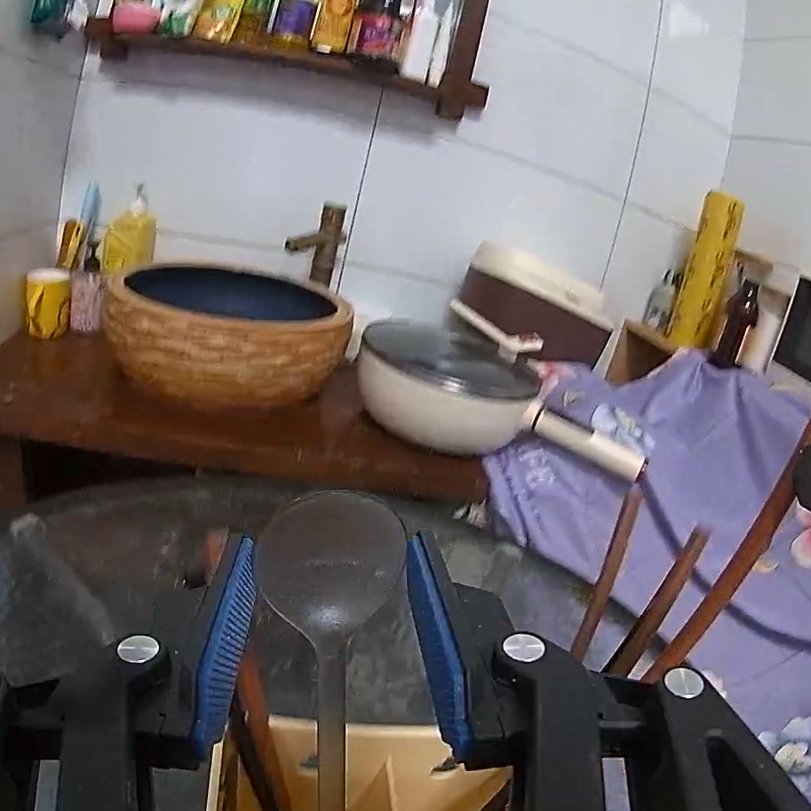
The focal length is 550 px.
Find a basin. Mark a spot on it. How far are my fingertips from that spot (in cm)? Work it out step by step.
Where the fingertips would meet: at (333, 548), depth ≈ 13.1 cm
Basin: at (229, 342), depth ≈ 66.0 cm
Forward = object depth - fingertip depth = 66.0 - 13.1 = 52.9 cm
Right of the fingertips ≈ -12.8 cm
Down from the fingertips ≈ -11.3 cm
Distance = √(forward² + right² + down²) = √(52.9² + (-12.8)² + (-11.3)²) = 55.6 cm
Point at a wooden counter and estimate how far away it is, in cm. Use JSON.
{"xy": [51, 395], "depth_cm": 69.0}
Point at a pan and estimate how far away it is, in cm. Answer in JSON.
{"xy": [447, 395], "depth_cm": 70.3}
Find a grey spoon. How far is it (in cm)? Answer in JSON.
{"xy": [331, 564], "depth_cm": 12.8}
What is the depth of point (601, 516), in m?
0.712
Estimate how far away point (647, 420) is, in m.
0.874
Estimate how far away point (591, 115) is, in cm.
96.8
